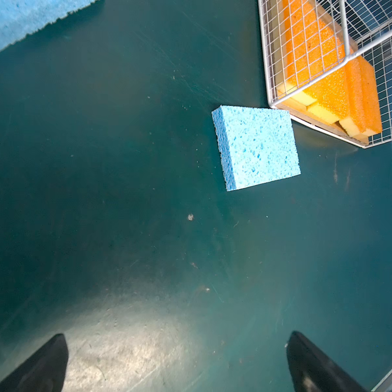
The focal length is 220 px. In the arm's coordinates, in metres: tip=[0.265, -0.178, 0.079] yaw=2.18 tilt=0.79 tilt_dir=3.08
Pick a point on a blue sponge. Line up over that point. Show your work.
Blue sponge: at (258, 151)
Spot straight below the gripper: (120, 304)
Offset right in the picture ≈ 0.136 m
Offset up in the picture ≈ 0.126 m
Picture right, in the arm's axes = (cos(yaw), sin(yaw)) = (cos(2.18), sin(2.18)) = (-0.572, 0.820)
Picture up, in the arm's axes = (-sin(yaw), cos(yaw)) = (-0.820, -0.572)
Move = offset right × picture right + offset up × picture up = 0.136 × (-0.572, 0.820) + 0.126 × (-0.820, -0.572) = (-0.181, 0.039) m
Goal = tip + move = (0.265, -0.178) + (-0.181, 0.039) = (0.084, -0.139) m
Distance to move = √((-0.181)² + 0.039²) = 0.185 m
Lined up before moving (within 0.02 m)? 0.185 ≥ 0.02, so no
